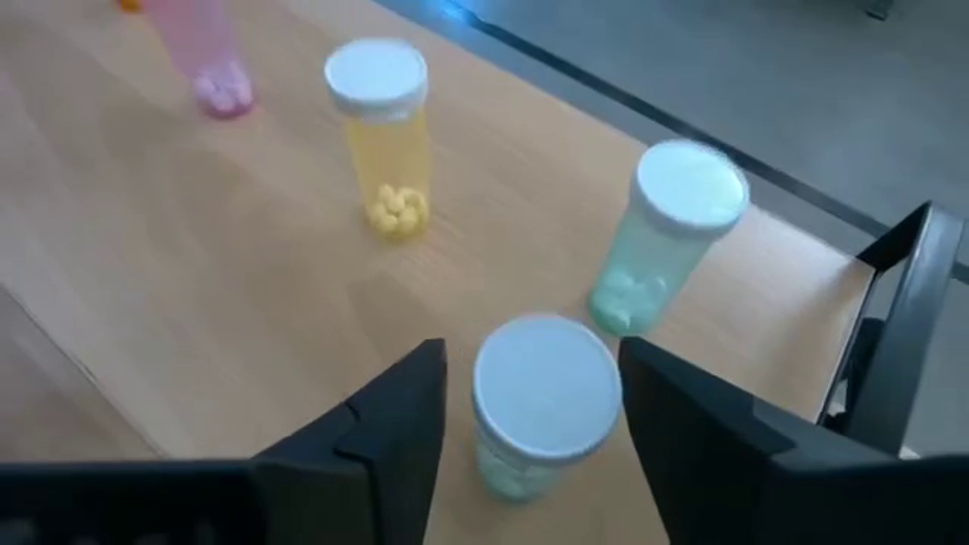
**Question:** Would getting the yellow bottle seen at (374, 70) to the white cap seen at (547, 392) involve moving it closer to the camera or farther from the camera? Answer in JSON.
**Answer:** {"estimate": "closer"}

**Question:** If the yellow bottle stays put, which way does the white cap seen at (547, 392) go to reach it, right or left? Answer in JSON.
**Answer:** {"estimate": "left"}

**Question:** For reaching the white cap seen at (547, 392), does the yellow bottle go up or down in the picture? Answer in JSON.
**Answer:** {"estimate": "down"}

